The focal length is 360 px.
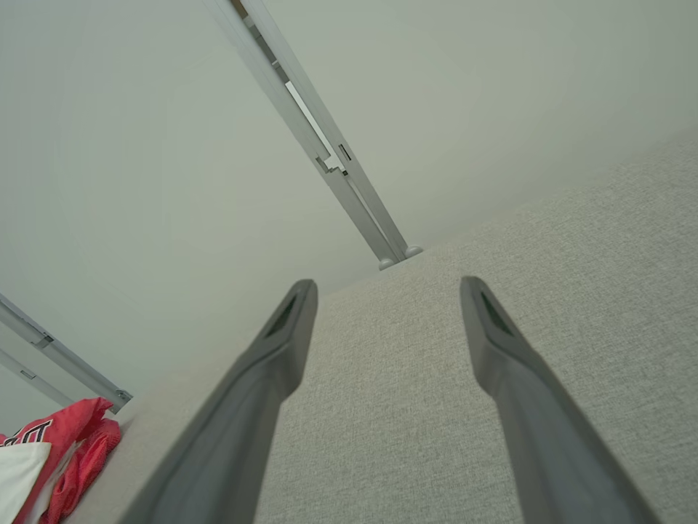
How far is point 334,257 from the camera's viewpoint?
0.827 meters

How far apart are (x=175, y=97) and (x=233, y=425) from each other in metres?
0.779

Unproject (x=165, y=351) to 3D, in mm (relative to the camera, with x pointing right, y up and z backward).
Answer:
(-527, -260, -1073)

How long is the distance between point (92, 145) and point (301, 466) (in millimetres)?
805

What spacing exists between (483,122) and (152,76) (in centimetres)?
61.8

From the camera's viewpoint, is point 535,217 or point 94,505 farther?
point 94,505

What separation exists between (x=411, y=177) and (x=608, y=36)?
389mm

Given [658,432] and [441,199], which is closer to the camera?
[658,432]

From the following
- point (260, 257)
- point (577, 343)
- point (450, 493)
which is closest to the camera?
point (450, 493)

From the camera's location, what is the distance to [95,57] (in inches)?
26.96

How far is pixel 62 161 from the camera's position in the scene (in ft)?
2.638

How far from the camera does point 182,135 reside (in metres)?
0.733

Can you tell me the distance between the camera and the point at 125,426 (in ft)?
1.867

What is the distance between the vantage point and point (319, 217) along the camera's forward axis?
78.1 cm

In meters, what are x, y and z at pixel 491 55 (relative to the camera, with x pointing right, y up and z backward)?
(0.237, 0.343, -0.574)

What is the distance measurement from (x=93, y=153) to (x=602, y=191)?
92.2 cm

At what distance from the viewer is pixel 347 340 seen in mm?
387

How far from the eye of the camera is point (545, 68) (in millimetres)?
569

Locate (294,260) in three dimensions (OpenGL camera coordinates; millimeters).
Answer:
(-125, 2, -846)

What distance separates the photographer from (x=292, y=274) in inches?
33.92

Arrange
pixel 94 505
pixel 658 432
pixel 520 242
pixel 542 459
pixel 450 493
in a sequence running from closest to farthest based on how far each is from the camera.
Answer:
pixel 542 459 < pixel 658 432 < pixel 450 493 < pixel 520 242 < pixel 94 505

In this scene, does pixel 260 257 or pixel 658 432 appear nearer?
pixel 658 432

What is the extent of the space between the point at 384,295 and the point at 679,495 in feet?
1.004
